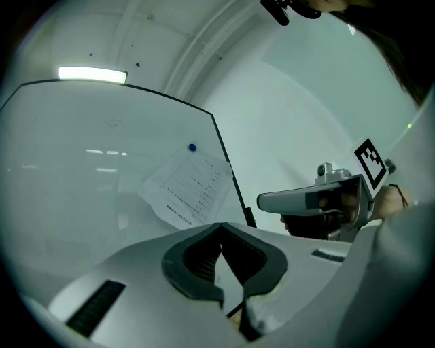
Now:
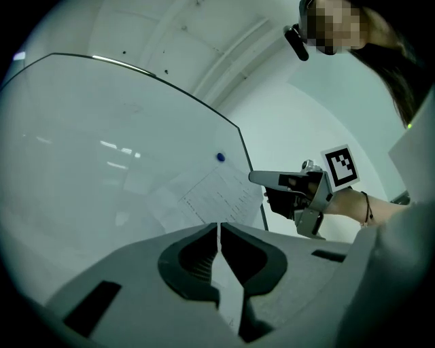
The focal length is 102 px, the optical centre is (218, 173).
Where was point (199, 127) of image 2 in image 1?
[170, 124]
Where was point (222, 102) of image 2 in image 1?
[201, 85]
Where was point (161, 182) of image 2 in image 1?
[145, 176]
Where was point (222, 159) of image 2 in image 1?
[194, 149]
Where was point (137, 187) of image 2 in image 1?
[130, 183]
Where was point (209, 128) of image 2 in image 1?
[180, 123]
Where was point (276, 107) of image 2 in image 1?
[253, 86]
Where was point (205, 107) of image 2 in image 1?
[176, 102]
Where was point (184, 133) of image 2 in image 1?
[158, 133]
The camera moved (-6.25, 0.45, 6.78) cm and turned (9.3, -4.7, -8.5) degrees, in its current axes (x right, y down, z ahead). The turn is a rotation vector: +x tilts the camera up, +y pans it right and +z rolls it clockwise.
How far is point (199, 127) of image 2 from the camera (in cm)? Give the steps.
Same point in image 1: (170, 124)
Lens distortion: too large to triangulate
Estimated depth ≈ 32.8 cm
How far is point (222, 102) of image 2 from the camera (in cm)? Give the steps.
Same point in image 1: (201, 85)
Lens distortion: too large to triangulate
Estimated depth ≈ 192.0 cm
